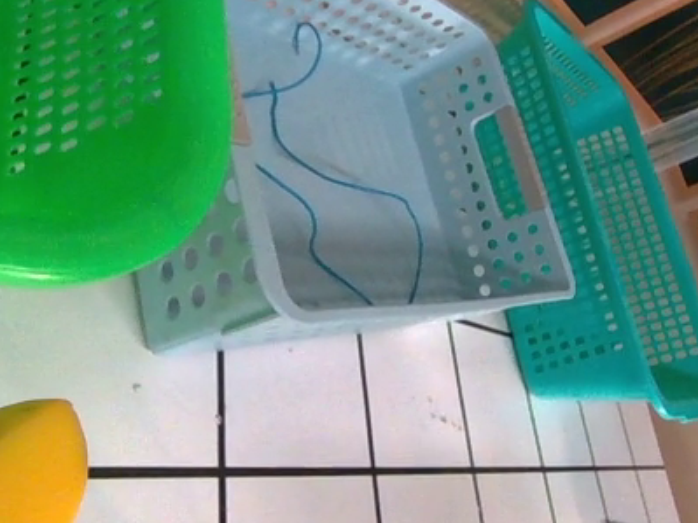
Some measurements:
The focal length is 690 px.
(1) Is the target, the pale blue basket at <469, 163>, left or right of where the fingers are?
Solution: Right, I think.
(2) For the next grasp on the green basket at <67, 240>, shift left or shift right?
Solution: Looks like left.
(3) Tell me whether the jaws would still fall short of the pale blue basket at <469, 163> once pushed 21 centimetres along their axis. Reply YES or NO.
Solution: YES
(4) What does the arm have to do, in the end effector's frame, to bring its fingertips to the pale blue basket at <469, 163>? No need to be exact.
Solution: You'd move 1 inch to the right, 6 inches down and 16 inches forward.
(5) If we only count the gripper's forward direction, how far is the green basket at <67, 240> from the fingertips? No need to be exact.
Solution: Approx. 3 inches.
